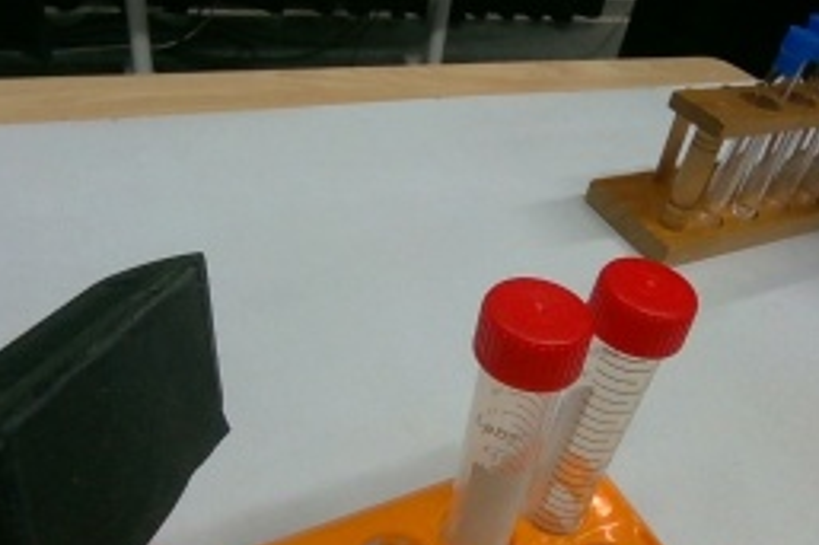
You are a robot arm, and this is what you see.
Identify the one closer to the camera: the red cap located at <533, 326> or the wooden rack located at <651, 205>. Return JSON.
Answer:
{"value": "red cap"}
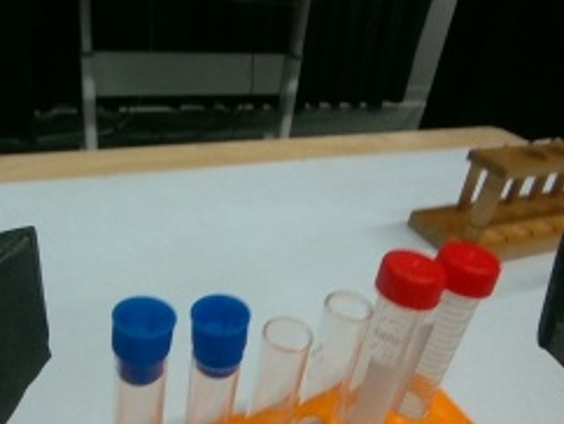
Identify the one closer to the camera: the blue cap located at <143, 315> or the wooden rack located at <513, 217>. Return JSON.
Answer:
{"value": "blue cap"}
